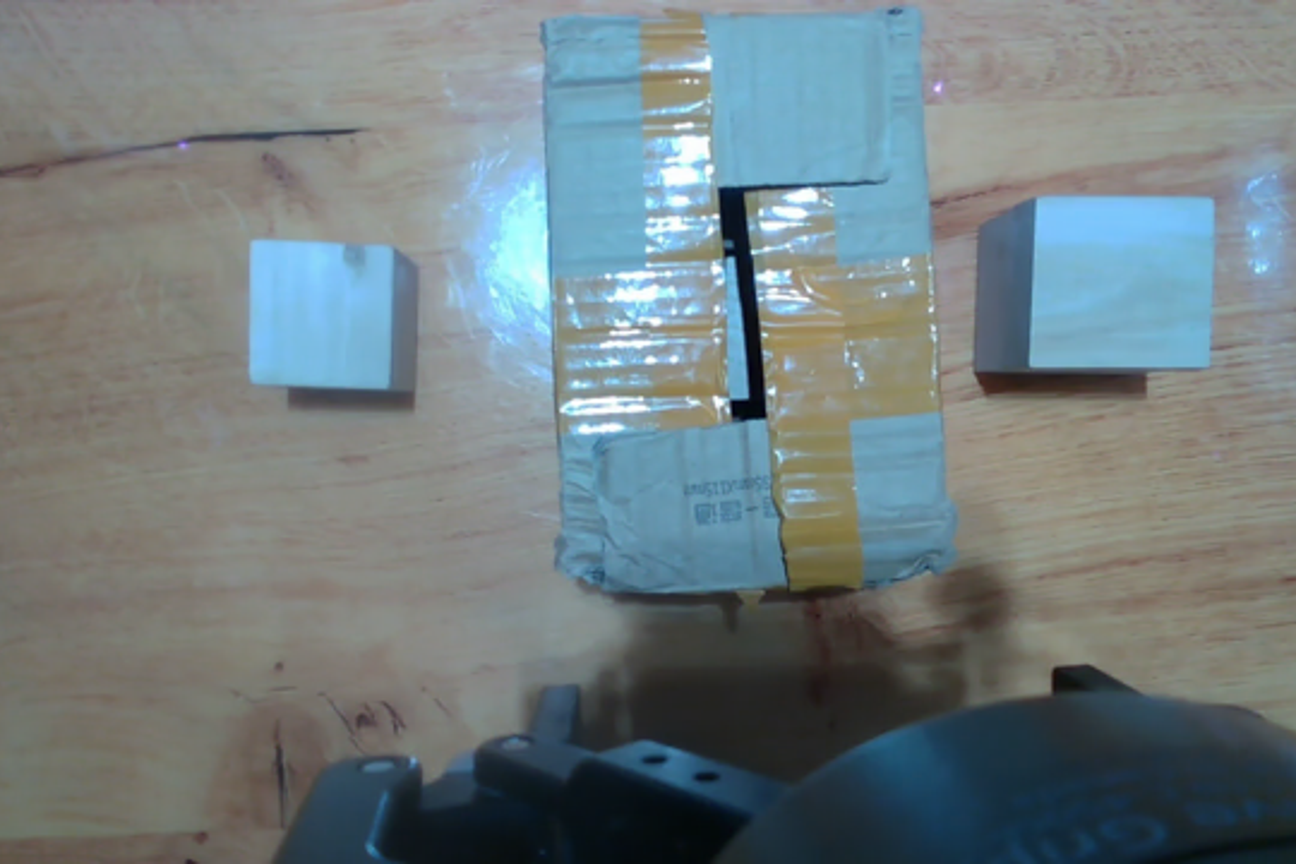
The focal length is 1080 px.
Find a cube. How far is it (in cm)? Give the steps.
Position in the image: (1093, 262)
Edge pixels: (1094, 198), (1094, 370)
Size in the image = 370 − 198 = 172 px
True size ≈ 5.8 cm
Distance = focal length × true size ÷ size in the image = 1080 × 5.8 ÷ 172 = 36.4 cm
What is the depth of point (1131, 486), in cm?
42.8
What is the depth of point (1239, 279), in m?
0.424
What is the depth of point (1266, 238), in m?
0.423
